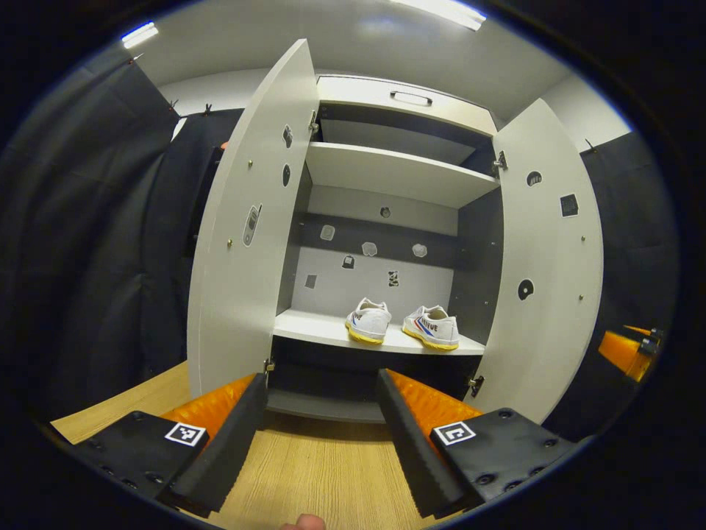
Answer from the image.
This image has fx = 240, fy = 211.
**I need to know if point (456, 205) is closer than 40 centimetres to the camera. Return JSON.**
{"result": false}

**I need to know if point (145, 177) is closer than 110 centimetres to the camera. Return JSON.**
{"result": true}

**I need to know if point (293, 294) is closer than 30 centimetres to the camera. Return JSON.**
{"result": false}

**I need to know if point (184, 187) is closer than 31 centimetres to the camera. Return JSON.**
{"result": false}

**I need to know if point (137, 301) is closer than 140 centimetres to the camera. Return JSON.**
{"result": true}

**I need to know if point (198, 304) is closer than 30 centimetres to the camera. Return JSON.**
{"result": true}

**Are the camera and point (369, 101) more than 20 centimetres apart? Return JSON.**
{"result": true}

